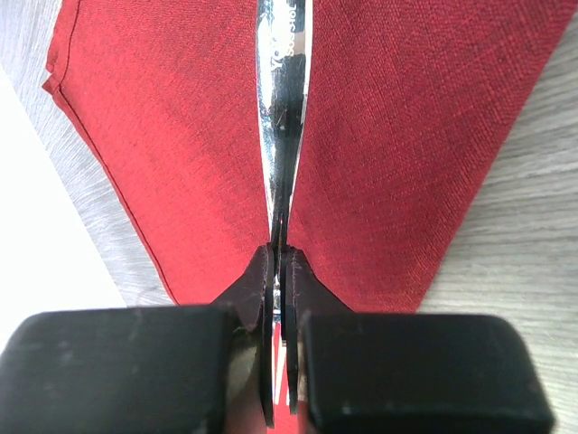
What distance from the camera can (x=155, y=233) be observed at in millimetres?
301

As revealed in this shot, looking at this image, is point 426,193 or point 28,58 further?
point 28,58

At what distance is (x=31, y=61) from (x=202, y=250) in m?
0.272

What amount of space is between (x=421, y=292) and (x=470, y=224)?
35mm

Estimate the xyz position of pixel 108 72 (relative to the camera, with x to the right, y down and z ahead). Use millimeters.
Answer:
(-126, -100, 243)

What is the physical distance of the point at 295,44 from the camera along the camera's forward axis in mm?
93

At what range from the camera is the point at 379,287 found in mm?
152

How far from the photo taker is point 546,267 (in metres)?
0.108

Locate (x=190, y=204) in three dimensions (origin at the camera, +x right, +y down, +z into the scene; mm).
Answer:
(-68, -8, 240)

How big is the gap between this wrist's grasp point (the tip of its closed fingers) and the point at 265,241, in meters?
0.050

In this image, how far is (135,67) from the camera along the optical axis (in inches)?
8.55

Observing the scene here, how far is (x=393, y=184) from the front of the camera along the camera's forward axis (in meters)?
0.127

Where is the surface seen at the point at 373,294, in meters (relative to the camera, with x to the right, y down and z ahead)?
(0.037, 0.034, 0.157)

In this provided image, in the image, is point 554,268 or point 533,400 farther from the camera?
point 554,268

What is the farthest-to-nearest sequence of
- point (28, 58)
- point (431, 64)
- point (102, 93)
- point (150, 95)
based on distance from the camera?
1. point (28, 58)
2. point (102, 93)
3. point (150, 95)
4. point (431, 64)

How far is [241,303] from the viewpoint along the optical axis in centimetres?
8.7

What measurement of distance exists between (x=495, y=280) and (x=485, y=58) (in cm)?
7.2

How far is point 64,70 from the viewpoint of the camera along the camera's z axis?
28.4cm

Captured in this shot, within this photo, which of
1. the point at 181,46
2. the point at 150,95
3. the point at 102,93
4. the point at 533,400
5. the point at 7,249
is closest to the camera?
the point at 533,400

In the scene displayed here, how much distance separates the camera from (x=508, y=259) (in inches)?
4.50

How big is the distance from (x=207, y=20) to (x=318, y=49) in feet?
0.213

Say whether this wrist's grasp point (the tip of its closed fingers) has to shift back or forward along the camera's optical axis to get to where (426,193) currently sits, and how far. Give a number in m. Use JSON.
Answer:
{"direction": "back", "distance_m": 0.030}

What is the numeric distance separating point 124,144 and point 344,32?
212 millimetres

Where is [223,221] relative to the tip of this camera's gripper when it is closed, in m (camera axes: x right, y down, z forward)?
(-0.038, -0.015, 0.070)

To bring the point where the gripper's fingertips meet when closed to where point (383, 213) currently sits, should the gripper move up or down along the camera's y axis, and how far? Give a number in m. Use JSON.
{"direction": "up", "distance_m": 0.019}

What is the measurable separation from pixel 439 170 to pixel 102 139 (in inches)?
11.03
